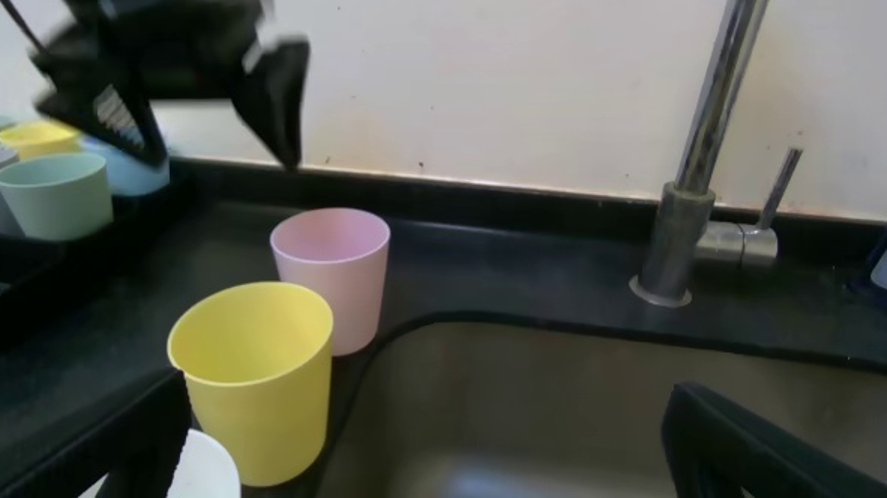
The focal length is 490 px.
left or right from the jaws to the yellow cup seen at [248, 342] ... left
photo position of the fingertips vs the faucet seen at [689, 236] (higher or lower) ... lower
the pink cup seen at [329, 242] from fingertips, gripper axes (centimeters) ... 7.9 to the left; 10.2 down; 23.7 forward
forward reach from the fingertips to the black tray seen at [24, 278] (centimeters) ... 20.8
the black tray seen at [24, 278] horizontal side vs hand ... left
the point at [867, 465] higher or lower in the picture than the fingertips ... lower
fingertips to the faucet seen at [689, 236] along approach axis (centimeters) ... 25.9
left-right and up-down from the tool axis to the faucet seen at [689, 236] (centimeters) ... 19.3 to the right; 10.6 down
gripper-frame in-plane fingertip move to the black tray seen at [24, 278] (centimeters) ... 29.0 to the left; 11.7 down
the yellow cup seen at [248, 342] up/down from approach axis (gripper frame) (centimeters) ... 10.8 down
